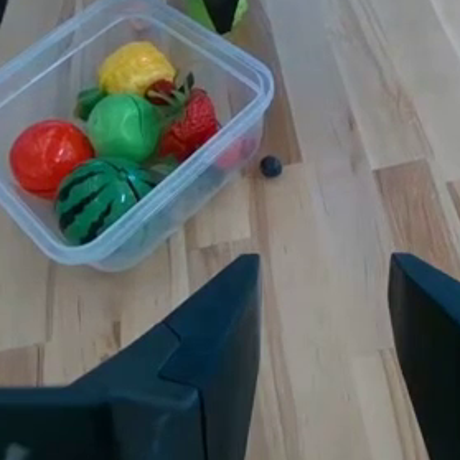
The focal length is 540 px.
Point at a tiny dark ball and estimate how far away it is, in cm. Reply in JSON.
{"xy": [267, 165], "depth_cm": 37.9}
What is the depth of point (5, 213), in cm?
39.1
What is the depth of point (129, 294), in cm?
34.5
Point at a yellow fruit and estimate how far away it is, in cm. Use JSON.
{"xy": [136, 65], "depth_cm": 39.1}
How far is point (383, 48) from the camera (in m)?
0.436
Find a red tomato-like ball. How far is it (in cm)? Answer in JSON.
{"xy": [51, 149], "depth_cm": 35.0}
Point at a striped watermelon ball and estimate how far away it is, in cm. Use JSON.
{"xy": [103, 188], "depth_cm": 32.5}
